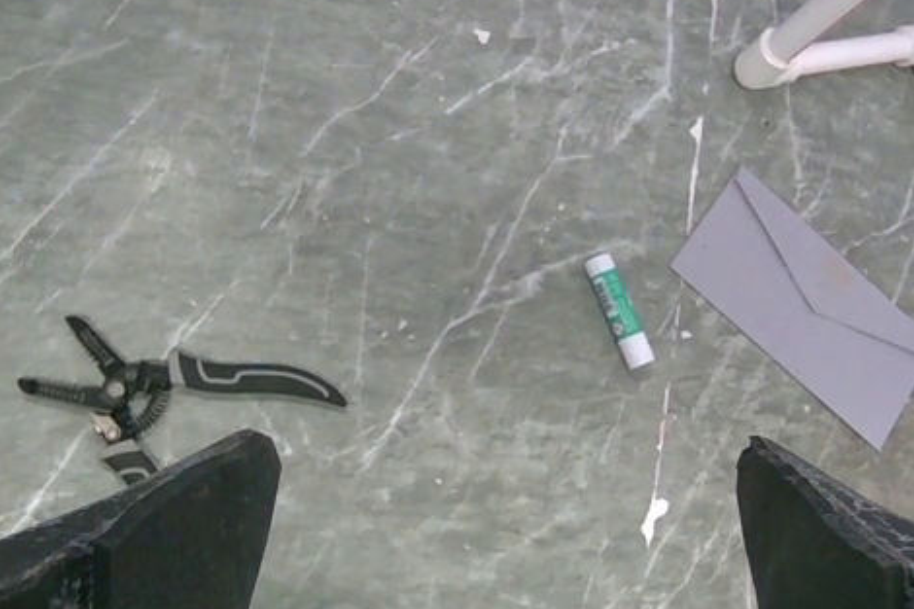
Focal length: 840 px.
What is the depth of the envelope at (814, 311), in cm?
67.6
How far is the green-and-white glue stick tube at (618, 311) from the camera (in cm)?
58.3
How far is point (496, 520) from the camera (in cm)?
53.9
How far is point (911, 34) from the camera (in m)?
0.704
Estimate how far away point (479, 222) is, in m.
0.573
